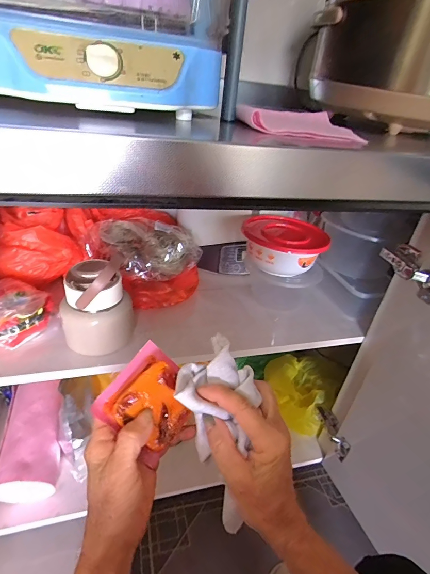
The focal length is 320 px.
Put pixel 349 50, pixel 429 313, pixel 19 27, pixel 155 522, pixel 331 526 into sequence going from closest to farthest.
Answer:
pixel 19 27
pixel 349 50
pixel 155 522
pixel 331 526
pixel 429 313

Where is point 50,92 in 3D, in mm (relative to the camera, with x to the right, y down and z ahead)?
(-161, -191, 316)

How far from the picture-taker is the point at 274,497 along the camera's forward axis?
257mm

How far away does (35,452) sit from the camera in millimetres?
651

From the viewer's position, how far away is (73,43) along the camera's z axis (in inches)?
12.18

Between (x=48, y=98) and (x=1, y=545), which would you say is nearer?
(x=48, y=98)

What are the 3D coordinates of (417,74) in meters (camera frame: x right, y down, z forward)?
(0.296, -0.310, 0.472)

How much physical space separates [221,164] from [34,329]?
1.376 ft

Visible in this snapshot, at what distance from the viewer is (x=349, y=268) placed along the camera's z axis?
0.736 m

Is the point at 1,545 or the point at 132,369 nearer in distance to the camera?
the point at 132,369

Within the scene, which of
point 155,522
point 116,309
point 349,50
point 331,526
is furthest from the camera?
point 331,526

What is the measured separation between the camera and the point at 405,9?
0.483 meters

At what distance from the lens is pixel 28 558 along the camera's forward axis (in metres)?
0.649

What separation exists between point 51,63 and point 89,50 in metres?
0.038

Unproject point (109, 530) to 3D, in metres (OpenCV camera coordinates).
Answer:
(-0.079, 0.182, 0.241)

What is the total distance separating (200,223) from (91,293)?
1.086ft

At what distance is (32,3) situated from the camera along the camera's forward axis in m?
0.306

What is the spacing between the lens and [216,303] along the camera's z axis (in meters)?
0.702

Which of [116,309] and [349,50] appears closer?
[116,309]

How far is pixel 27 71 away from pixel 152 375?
0.310 m

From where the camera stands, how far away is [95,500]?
0.252m

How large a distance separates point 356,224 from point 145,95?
486 mm

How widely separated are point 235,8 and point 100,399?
1.499 feet
